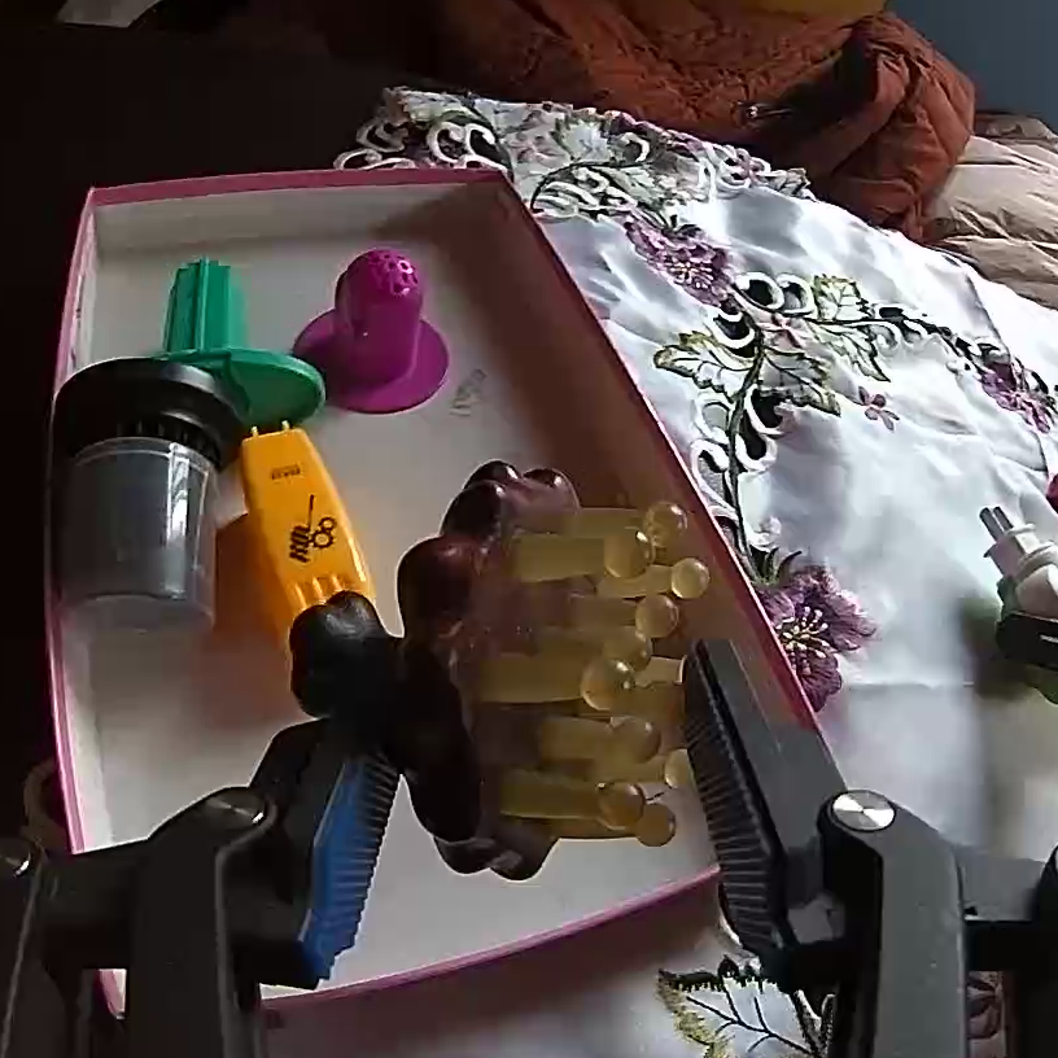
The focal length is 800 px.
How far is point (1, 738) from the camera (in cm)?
17.0
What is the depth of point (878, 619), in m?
0.28
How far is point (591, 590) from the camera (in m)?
0.10
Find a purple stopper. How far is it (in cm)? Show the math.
Pixel: (379, 355)
Edges: (336, 286), (426, 399)
Apparent size = √((426 - 336)² + (399 - 286)²) = 144 px
Physical size ≈ 5.2 cm
Depth = focal length · physical size / apparent size = 800 · 5.2 / 144 = 28.9 cm
